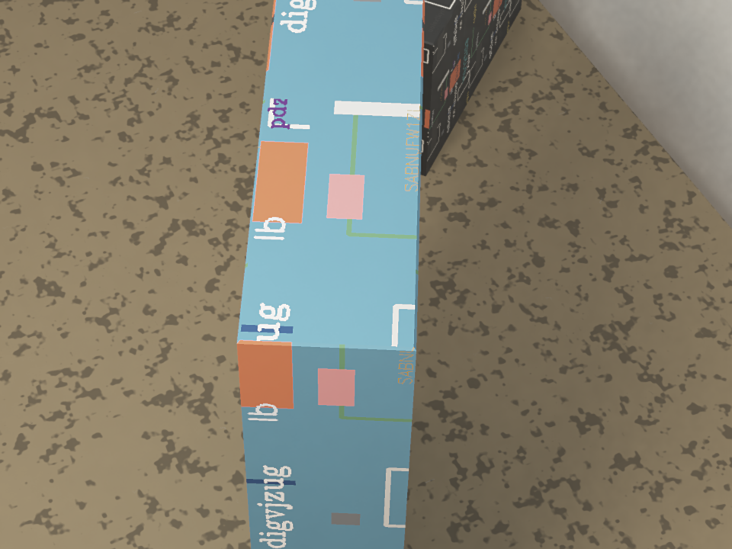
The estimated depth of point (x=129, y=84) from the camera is 1029 mm.
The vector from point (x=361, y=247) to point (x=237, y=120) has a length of 491 mm.
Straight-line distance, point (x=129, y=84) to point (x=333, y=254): 527 mm.
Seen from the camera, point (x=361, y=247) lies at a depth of 533 mm.
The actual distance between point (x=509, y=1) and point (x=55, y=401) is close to 371 mm.
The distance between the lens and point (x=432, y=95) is 938 mm.
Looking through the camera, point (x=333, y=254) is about 531 mm away.
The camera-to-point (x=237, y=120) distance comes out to 1011 mm.
